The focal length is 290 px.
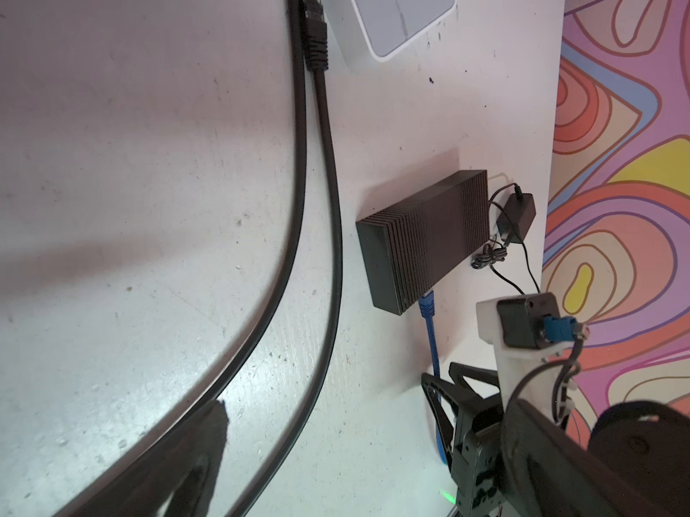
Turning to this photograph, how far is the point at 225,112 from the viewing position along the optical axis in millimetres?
144

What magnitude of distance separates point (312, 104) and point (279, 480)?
8.96 inches

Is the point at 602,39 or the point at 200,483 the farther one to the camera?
the point at 602,39

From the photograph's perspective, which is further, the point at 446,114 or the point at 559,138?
the point at 559,138

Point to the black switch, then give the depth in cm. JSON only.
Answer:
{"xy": [424, 232], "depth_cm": 21.3}

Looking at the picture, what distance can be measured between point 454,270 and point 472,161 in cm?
10.7

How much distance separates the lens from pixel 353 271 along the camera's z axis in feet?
0.691

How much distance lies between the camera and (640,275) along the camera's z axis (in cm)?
41.7

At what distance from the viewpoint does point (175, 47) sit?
129 millimetres

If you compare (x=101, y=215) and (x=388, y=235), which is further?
(x=388, y=235)

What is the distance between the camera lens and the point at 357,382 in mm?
231

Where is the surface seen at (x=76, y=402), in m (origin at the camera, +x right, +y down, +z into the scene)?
(-0.110, 0.055, 0.129)

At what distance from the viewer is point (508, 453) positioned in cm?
9.0

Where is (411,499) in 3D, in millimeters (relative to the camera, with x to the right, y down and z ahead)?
(73, 246, 314)

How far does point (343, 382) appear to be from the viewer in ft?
0.729

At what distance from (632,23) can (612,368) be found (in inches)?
19.89

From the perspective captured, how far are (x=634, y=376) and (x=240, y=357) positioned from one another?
2.060 feet

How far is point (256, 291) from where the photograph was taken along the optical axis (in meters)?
0.169
